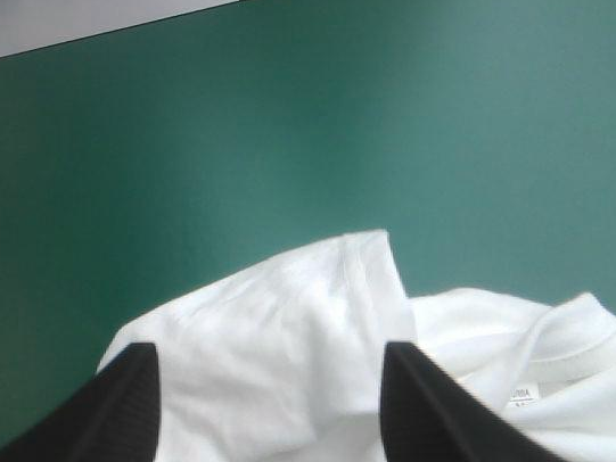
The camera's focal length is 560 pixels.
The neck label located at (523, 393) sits 24.0 centimeters from the camera.
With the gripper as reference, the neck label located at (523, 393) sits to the right.
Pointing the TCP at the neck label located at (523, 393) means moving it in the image down.
